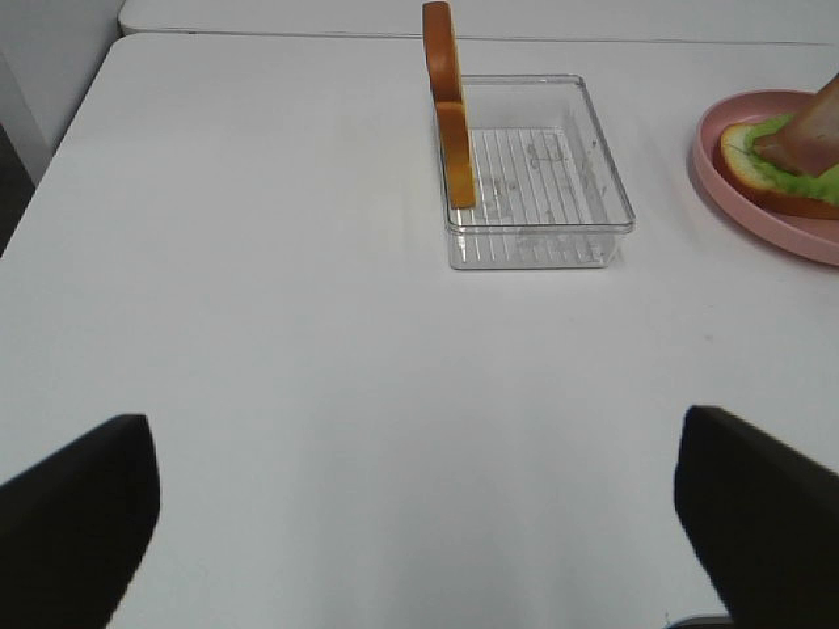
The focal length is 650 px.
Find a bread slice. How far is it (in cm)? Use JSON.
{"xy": [736, 157], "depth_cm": 54.2}
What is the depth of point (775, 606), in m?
0.093
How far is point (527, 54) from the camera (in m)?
0.684
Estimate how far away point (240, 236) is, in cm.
49.7
